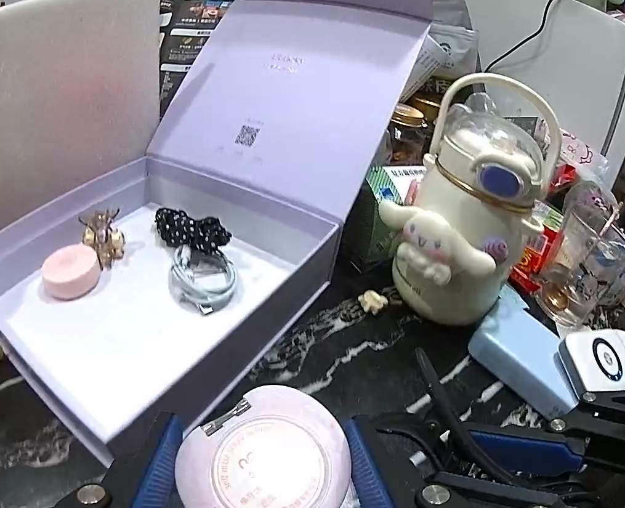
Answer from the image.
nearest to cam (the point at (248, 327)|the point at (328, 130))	The point at (248, 327).
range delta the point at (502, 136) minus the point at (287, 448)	133mm.
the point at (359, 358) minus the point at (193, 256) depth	-46mm.
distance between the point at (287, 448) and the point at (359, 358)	166mm.
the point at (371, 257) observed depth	335mm.
